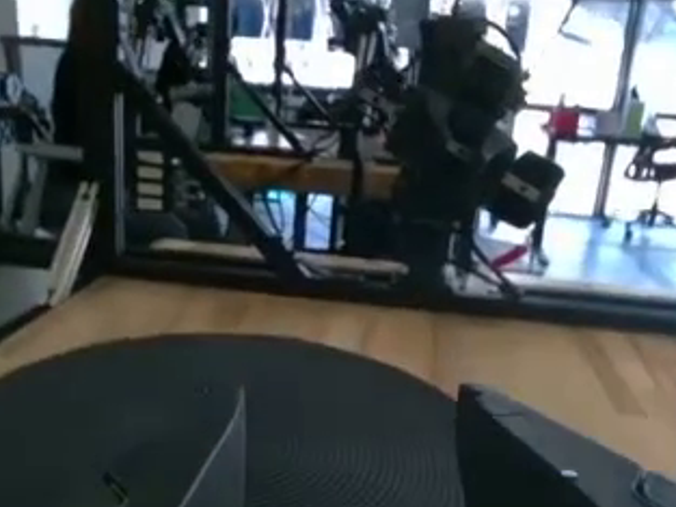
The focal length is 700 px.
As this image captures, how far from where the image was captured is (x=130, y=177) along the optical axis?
0.789m

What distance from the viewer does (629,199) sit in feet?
15.833

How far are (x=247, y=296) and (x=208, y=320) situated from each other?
0.293ft

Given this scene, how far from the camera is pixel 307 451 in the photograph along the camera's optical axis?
17.82 inches

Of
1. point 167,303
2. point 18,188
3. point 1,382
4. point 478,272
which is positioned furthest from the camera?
point 18,188

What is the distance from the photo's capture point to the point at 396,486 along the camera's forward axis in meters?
0.425

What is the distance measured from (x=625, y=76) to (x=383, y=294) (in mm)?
4567

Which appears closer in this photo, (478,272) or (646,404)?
(646,404)

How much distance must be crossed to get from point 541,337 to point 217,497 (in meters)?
0.663

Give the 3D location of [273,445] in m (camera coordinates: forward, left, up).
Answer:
(0.458, 0.044, -0.128)

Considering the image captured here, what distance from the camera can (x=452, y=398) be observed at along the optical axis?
0.552m

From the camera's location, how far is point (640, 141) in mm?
4691

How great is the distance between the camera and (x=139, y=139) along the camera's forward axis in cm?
77.4

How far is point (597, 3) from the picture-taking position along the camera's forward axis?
15.751ft

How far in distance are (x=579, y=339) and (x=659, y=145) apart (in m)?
4.431

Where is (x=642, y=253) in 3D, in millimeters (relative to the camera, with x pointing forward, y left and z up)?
(4494, -1898, -6)

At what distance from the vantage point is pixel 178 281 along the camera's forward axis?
31.11 inches

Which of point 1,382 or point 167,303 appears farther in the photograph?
point 167,303

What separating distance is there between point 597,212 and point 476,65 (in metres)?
4.526

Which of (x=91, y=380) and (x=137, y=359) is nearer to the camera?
(x=91, y=380)

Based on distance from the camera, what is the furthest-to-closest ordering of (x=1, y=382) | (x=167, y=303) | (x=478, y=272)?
(x=478, y=272) → (x=167, y=303) → (x=1, y=382)

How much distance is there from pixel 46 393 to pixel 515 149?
1.374 ft

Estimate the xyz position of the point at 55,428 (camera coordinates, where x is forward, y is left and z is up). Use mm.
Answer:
(456, 191, -118)
